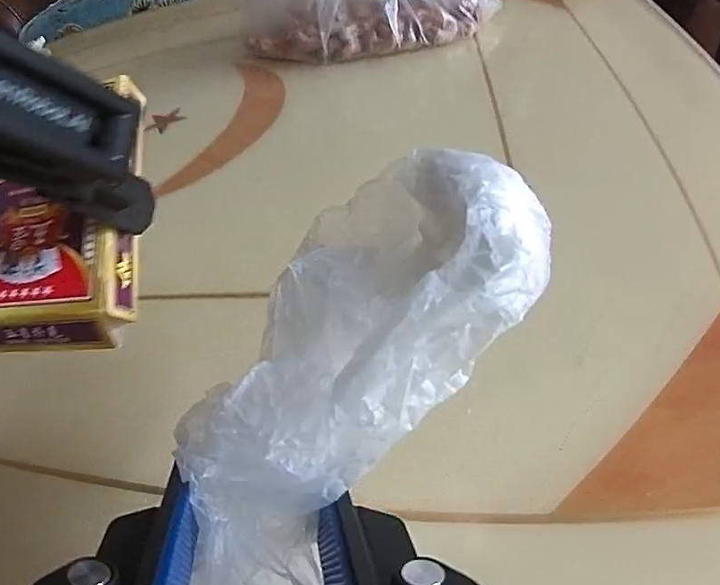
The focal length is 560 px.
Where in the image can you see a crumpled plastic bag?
(380, 355)

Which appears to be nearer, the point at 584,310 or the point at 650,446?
the point at 650,446

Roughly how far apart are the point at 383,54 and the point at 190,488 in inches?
15.52

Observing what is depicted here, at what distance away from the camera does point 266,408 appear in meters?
0.111

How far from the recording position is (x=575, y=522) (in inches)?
6.46

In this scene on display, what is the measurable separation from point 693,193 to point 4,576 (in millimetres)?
381

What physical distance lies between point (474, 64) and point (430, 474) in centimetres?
31.7

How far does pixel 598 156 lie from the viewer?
0.294 meters

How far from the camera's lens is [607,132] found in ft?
1.015

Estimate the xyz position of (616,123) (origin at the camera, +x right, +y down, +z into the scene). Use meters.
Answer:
(0.167, -0.107, 0.315)

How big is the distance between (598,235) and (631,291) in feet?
0.120

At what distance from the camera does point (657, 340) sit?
207 mm

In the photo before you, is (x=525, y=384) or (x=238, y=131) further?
(x=238, y=131)

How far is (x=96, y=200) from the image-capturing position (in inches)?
5.78

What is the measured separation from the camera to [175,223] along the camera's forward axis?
0.990 ft

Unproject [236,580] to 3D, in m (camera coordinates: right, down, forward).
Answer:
(-0.022, 0.055, 0.094)

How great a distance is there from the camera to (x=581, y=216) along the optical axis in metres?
0.262

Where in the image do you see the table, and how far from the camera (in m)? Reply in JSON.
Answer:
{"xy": [668, 229], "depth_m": 0.248}

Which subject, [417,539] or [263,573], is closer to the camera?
[263,573]
